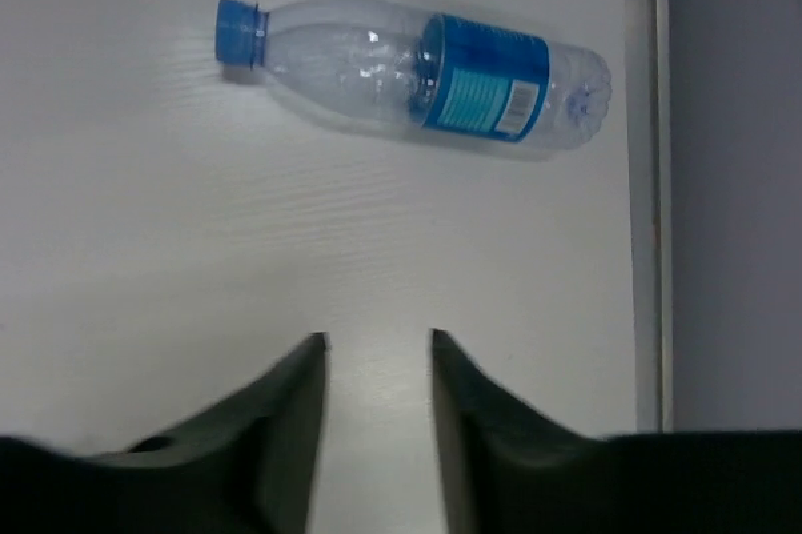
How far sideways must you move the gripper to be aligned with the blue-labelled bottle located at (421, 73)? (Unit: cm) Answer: right: 2.0 centimeters
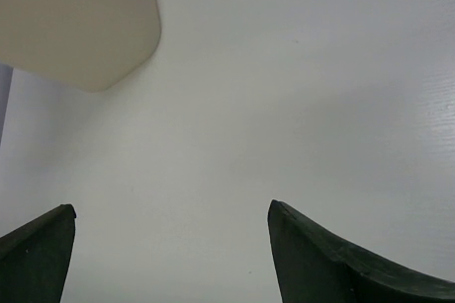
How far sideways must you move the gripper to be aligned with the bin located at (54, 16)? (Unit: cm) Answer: left: 14.2 centimeters
